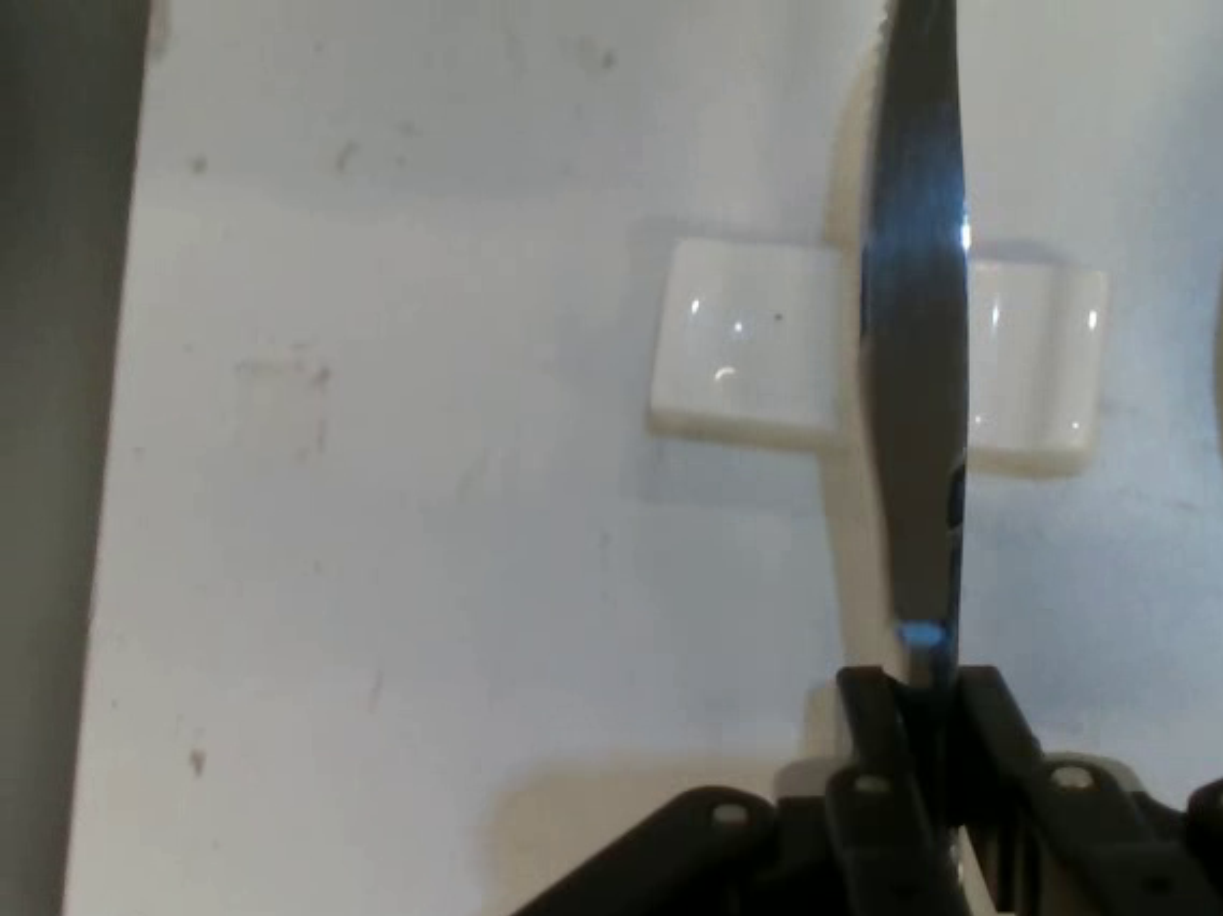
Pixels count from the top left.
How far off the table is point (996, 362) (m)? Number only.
0.015
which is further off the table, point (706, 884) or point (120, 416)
point (706, 884)
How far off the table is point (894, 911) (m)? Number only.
0.114
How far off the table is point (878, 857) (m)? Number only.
0.105
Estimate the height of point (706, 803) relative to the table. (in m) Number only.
0.089
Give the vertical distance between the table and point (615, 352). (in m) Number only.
0.000
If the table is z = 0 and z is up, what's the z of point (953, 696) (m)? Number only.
0.051
